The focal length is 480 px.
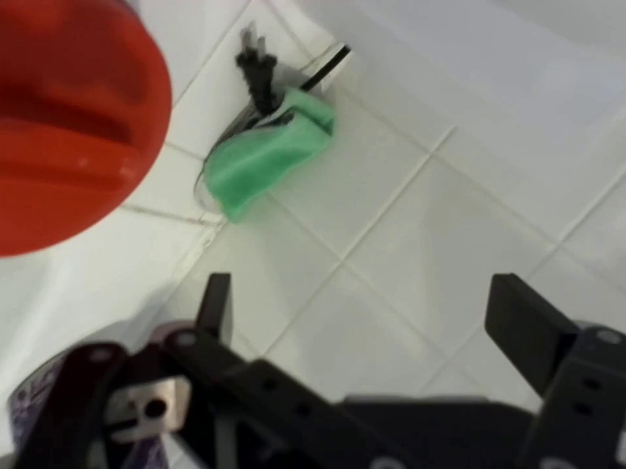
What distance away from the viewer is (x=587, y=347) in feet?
0.381

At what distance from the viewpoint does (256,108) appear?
0.350 meters

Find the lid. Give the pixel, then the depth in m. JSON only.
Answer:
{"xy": [51, 163], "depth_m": 0.195}

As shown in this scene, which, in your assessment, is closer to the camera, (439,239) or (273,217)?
(439,239)

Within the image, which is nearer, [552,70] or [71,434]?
[71,434]

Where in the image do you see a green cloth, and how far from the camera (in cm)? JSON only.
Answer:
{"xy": [272, 153], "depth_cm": 36.6}

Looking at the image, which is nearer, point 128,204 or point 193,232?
point 128,204

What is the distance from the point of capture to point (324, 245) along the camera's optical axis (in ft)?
1.314

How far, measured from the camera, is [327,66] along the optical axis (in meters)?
0.378

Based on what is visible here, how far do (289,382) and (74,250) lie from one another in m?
0.277

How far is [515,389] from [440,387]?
1.96 inches

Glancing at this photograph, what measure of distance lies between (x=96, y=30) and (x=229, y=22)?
115 mm

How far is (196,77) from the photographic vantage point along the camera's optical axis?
11.64 inches

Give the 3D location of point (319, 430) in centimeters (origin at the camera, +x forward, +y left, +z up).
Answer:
(7.9, -0.1, -3.2)

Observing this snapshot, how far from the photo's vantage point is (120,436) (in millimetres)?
102

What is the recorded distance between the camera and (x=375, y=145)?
394mm

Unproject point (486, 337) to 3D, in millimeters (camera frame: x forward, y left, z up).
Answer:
(356, -124, -74)

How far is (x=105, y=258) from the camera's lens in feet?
1.143

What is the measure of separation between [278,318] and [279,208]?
9.6 cm
